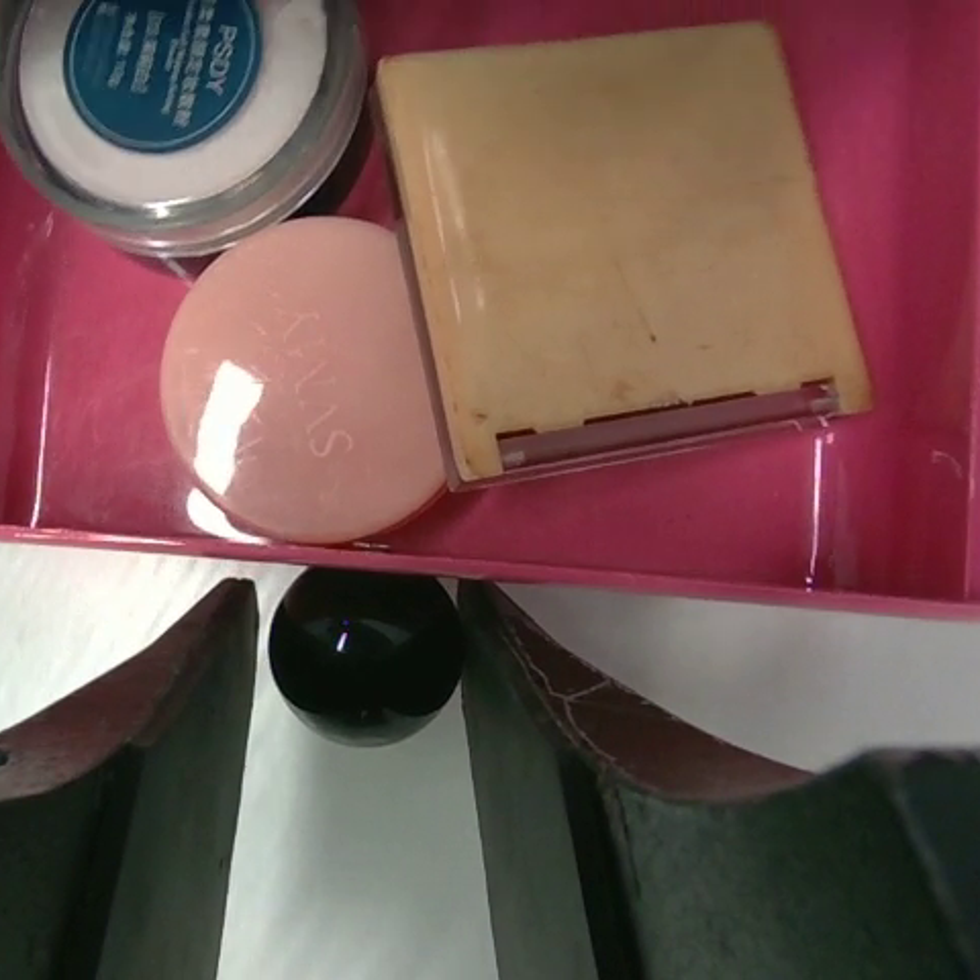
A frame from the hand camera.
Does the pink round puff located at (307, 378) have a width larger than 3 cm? Yep.
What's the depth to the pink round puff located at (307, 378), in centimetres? 13.1 cm.
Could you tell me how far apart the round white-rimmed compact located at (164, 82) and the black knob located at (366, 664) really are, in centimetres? 9.1 cm.
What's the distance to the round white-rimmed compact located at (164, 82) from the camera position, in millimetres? 132 mm.
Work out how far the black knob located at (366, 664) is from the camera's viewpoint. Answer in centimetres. 12.2 cm.
